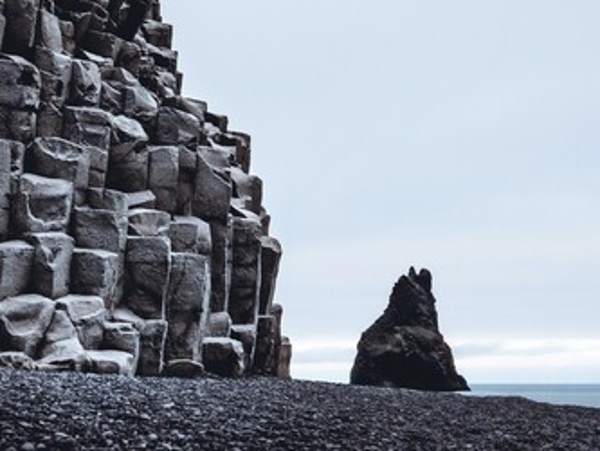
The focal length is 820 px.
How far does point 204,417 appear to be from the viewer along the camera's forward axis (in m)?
16.6

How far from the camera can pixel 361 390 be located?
29589mm

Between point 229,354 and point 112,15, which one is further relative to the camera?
point 112,15

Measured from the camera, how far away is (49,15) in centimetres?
4101

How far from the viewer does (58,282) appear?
33.9 meters

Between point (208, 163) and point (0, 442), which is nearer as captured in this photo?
point (0, 442)

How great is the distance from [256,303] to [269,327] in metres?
2.74

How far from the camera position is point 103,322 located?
34.4m

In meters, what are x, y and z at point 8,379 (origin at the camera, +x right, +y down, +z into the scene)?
(-7.31, 3.87, 21.17)

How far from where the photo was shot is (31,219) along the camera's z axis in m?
34.4

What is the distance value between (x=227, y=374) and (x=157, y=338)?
510 centimetres

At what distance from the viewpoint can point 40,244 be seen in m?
33.7

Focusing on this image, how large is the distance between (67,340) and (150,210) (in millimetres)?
8888

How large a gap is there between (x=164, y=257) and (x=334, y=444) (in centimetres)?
2403

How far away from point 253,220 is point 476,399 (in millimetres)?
19849

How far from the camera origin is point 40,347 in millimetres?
31836

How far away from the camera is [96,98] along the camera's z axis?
40977 millimetres

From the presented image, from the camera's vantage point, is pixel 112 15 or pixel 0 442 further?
pixel 112 15

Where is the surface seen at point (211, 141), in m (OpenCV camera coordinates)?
(-5.31, -5.08, 50.18)

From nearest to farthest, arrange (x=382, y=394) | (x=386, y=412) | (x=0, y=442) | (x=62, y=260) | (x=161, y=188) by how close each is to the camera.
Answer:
(x=0, y=442)
(x=386, y=412)
(x=382, y=394)
(x=62, y=260)
(x=161, y=188)

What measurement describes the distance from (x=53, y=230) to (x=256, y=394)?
15.6 m

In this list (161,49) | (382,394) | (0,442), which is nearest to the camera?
(0,442)

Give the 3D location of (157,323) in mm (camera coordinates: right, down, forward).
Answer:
(-6199, 4299, 36425)
